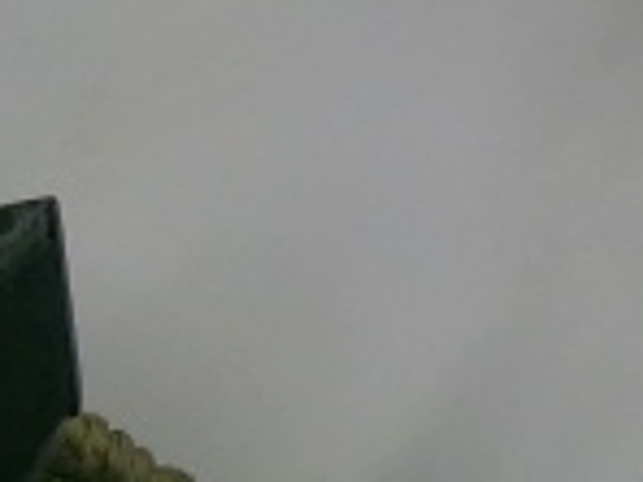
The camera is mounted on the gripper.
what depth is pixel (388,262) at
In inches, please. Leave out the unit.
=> 11.4
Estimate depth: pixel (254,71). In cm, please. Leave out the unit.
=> 33.6
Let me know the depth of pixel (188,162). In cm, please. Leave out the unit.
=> 31.0
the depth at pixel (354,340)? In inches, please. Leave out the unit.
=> 10.8
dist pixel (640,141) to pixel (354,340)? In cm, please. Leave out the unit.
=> 13.2
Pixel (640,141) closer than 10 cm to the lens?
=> no
